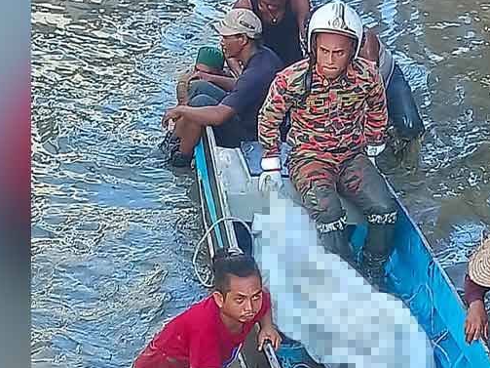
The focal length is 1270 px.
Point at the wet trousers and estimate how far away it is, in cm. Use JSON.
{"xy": [355, 189], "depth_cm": 469.5}
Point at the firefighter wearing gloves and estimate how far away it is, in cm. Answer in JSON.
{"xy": [332, 137], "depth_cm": 468.5}
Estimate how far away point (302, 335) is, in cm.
466.7
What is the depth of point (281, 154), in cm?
468.7
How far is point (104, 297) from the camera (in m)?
4.672
